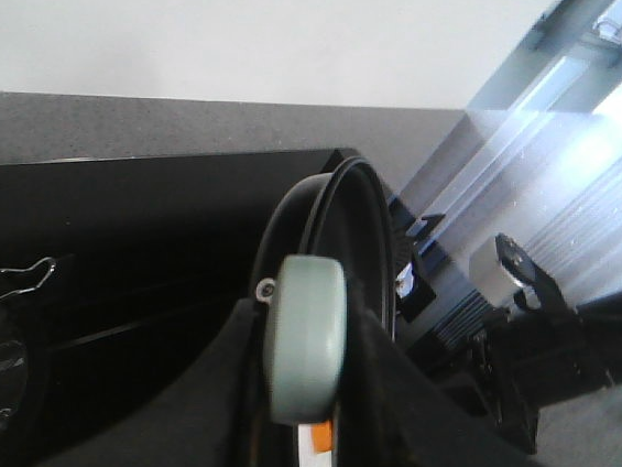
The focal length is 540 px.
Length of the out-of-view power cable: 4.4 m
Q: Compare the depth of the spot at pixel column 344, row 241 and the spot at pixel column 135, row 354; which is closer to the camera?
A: Pretty sure it's the spot at pixel column 344, row 241.
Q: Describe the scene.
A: A pale, rounded object points toward the camera in front of a dark, curved rim. Behind it is a large black surface bordered by a grey speckled strip, with a pale area above. Black parts with pointed projections reach in from the right.
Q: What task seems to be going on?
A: The robot or hand-held gripper seems to be handling or reaching for a dark, round-rimmed object, though the exact task isn't clear.
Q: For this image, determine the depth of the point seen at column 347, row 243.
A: 26.2 centimeters or so.
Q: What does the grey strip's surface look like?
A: It has a fine, speckled texture.
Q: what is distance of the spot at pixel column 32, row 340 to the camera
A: Depth: 36.8 centimeters.
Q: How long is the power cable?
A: The power cable is 4.4 m long.
